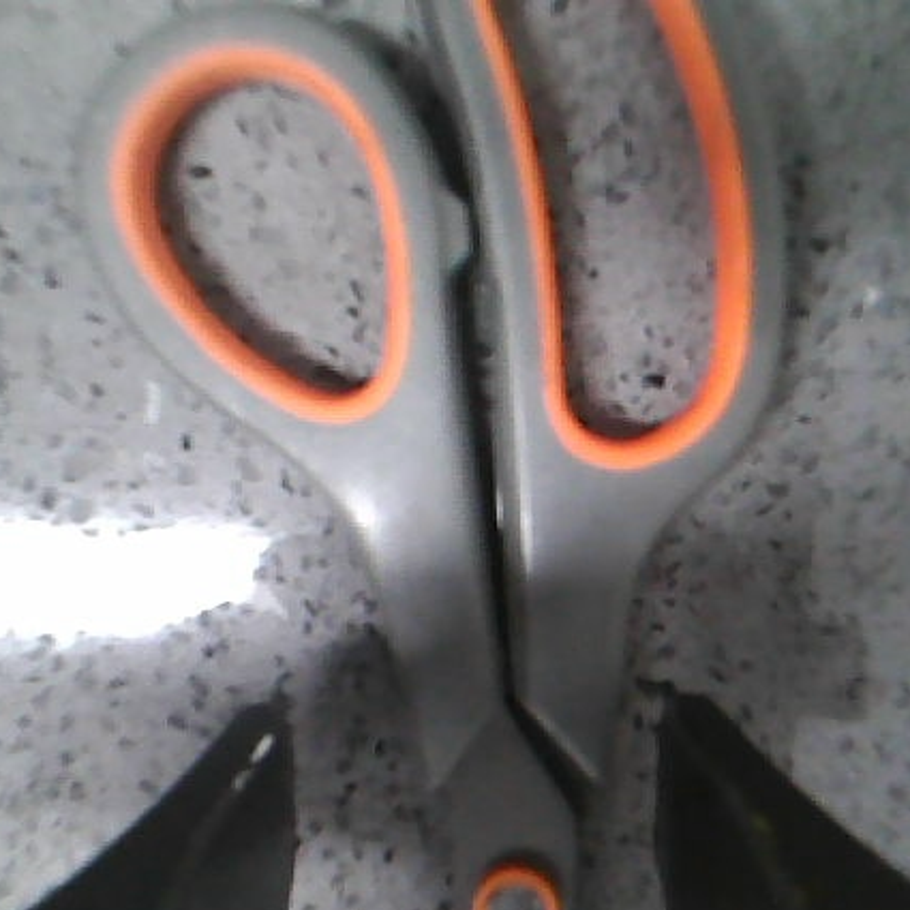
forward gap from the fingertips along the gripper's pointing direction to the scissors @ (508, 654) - 1.9 cm
